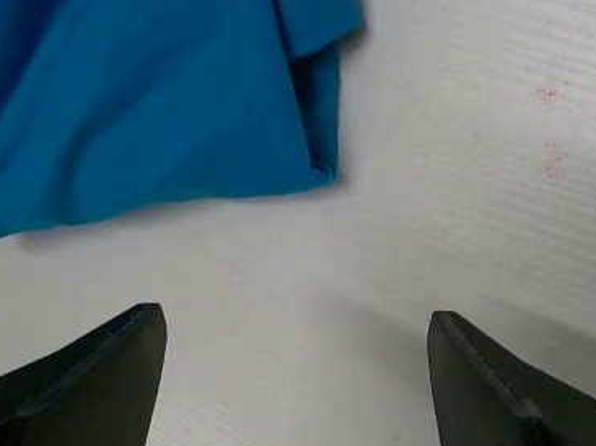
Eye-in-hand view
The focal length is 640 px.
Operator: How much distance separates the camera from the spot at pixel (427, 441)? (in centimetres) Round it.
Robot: 22
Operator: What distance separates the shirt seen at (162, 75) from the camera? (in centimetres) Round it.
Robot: 25
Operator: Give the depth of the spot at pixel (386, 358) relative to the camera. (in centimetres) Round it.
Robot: 23
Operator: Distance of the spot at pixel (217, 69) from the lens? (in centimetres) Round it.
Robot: 23
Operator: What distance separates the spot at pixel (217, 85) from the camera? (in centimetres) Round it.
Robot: 23
